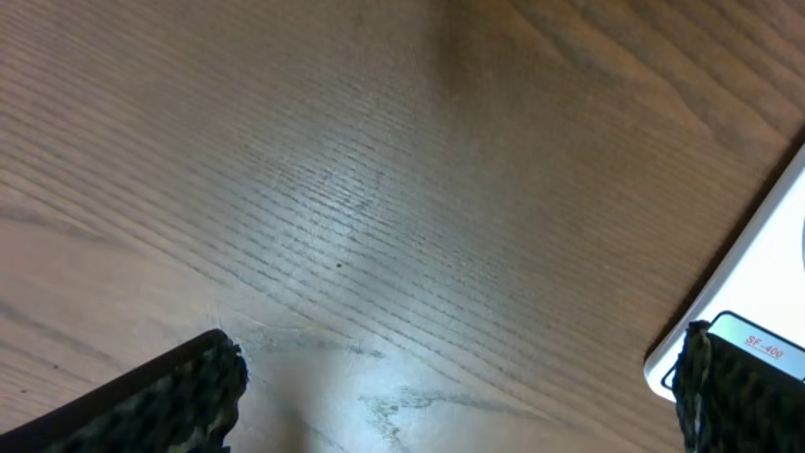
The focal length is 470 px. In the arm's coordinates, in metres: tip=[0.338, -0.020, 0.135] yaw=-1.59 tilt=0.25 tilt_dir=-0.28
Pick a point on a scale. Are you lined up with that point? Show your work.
Scale: pixel (787, 302)
Where the gripper would land: (440, 202)
Offset right in the picture ~ 0.172 m
Offset up in the picture ~ -0.046 m
Picture right, in the arm's axes = (cos(yaw), sin(yaw)) = (cos(-1.59), sin(-1.59)) = (-0.019, -1.000)
Picture up, in the arm's axes = (-sin(yaw), cos(yaw)) = (1.000, -0.019)
Move = offset right * picture right + offset up * picture up = 0.172 * (-0.019, -1.000) + (-0.046) * (1.000, -0.019) = (-0.049, -0.171) m
New position = tip + move = (0.338, -0.020) + (-0.049, -0.171) = (0.289, -0.191) m
Distance to move = sqrt((-0.049)**2 + (-0.171)**2) = 0.178 m
Lined up (within 0.02 m)? 0.178 >= 0.02, so no
